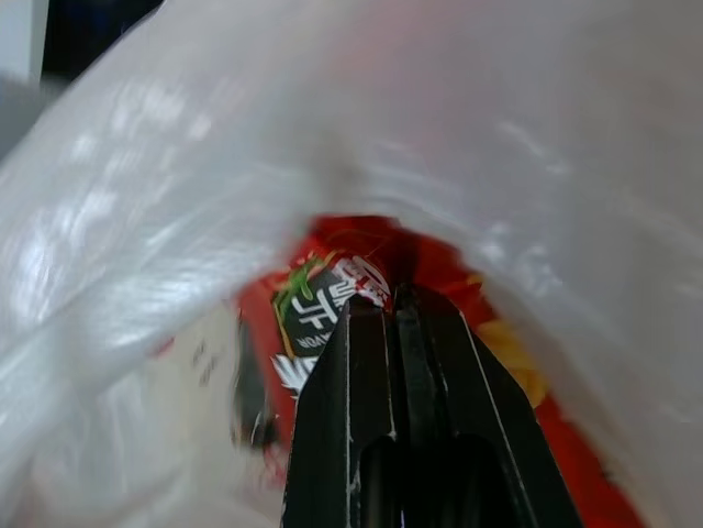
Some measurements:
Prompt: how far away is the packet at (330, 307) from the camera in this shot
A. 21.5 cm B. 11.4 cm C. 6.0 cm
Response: B

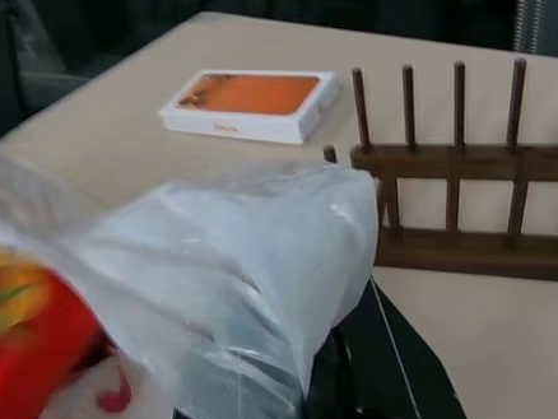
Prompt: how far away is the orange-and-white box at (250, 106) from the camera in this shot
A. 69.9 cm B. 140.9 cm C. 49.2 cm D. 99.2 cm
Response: C

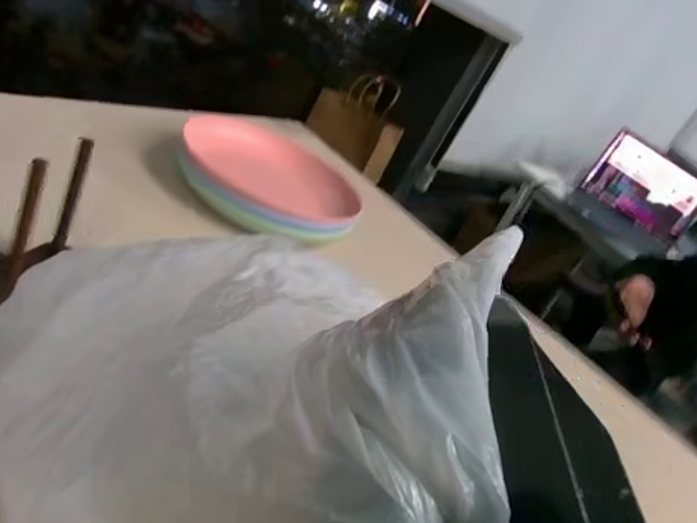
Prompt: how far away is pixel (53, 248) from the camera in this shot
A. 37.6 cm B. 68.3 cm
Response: A

